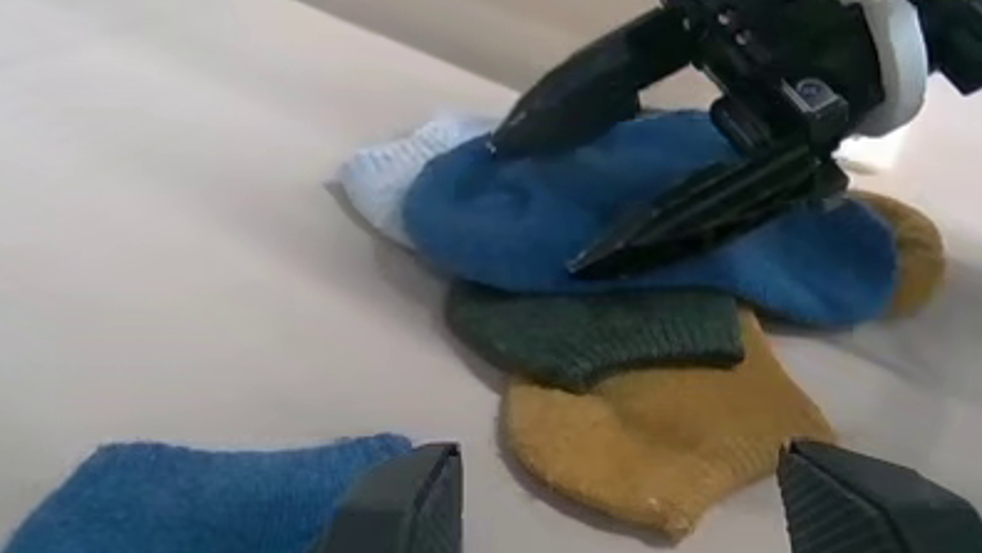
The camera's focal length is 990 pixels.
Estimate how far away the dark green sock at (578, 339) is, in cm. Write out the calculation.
Physical size ≈ 8.2 cm
Endpoints: (453, 336), (743, 345)
Size in the image = √((743 − 453)² + (345 − 336)²) = 290 px
Distance = focal length × physical size ÷ size in the image = 990 × 8.2 ÷ 290 = 28.0 cm
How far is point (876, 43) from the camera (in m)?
0.26
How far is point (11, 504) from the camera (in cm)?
19.6
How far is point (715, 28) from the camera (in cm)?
28.6
